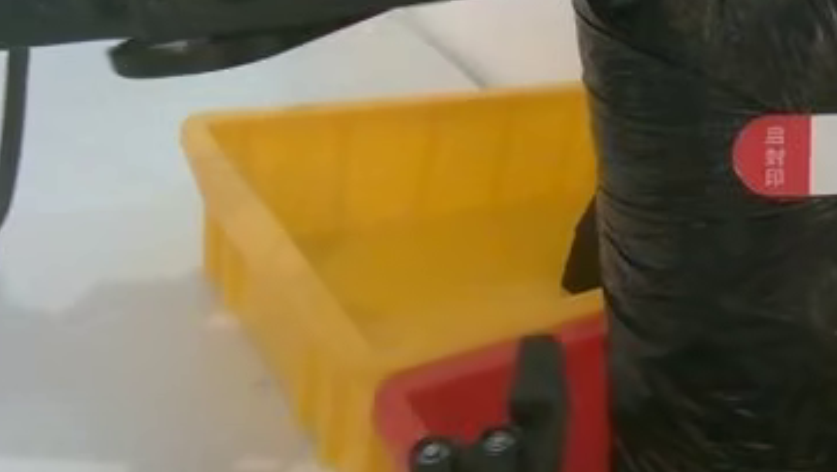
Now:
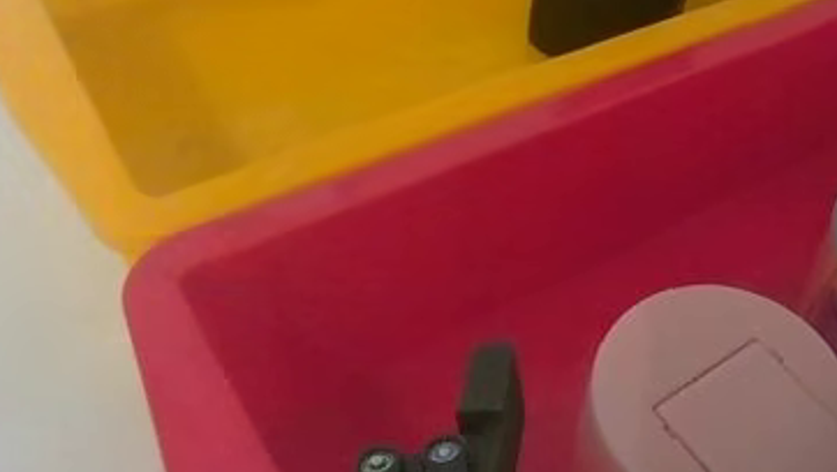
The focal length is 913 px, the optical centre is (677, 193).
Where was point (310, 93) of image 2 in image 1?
[404, 311]
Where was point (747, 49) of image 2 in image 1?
hidden
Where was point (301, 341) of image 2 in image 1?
hidden
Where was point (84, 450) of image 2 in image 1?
out of view
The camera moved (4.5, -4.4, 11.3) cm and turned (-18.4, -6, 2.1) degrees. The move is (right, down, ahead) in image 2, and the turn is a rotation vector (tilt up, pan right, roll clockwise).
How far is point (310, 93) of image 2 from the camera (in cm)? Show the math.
In image 1: (404, 311)
Lens distortion: small
With the camera's turn undone = (404, 311) rotated by (18.4, 6, -2.1) degrees = (503, 24)
Disparity in x = 503 - 310 = 193 px
Pixels from centre = 503 - 677 = -174 px
Depth = (focal length * move right - pixels from centre * move ahead) / disparity = (913 * 4.5 - (-174) * 11.3) / 193 = (4108.5 - (-1966.2)) / 193 = 6074.7 / 193 = 31.5 cm
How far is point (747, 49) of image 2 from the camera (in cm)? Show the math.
In image 1: hidden, so can't triangulate
Depth by eye: about 25.4 cm
